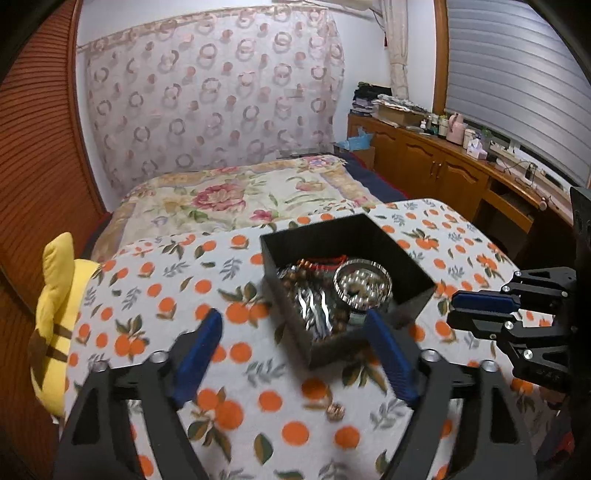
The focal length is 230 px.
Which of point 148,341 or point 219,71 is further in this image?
point 219,71

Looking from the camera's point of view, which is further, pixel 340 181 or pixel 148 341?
pixel 340 181

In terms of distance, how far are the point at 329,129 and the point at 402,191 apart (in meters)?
0.946

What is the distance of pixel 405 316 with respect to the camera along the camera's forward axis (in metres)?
0.182

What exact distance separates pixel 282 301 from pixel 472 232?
389 mm

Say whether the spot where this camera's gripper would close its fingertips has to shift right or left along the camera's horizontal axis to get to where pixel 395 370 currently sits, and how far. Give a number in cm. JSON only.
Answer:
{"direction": "right", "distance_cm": 3.9}

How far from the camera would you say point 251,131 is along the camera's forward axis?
178.5cm

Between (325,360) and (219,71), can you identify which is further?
(219,71)

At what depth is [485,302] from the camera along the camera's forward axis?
0.127 m

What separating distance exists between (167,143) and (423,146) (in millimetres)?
2009

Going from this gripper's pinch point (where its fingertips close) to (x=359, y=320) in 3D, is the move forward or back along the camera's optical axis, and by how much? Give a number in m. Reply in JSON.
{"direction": "forward", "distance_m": 0.064}

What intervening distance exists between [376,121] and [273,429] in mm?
2091

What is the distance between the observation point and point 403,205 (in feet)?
1.303

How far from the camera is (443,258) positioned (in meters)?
0.286

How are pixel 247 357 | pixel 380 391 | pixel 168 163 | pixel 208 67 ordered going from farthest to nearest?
1. pixel 168 163
2. pixel 208 67
3. pixel 247 357
4. pixel 380 391

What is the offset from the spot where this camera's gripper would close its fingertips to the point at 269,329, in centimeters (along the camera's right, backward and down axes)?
(-2.5, -7.8, 4.0)

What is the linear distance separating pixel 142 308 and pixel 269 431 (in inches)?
7.58

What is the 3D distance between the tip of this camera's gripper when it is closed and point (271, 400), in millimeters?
92

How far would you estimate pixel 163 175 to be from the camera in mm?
1149

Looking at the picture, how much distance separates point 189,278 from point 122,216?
2.920 ft

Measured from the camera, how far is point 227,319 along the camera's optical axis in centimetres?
21.6

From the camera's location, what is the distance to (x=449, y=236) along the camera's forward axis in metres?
0.328

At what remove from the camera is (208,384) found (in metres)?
0.162

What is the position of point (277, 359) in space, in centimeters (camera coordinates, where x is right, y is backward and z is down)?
(-1.6, -18.6, 9.5)

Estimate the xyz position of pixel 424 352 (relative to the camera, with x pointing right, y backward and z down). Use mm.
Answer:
(51, -73, 40)

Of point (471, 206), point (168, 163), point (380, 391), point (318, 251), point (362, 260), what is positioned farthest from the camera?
point (168, 163)

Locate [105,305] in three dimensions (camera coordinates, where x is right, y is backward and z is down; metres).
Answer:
(-0.247, -0.211, 0.070)
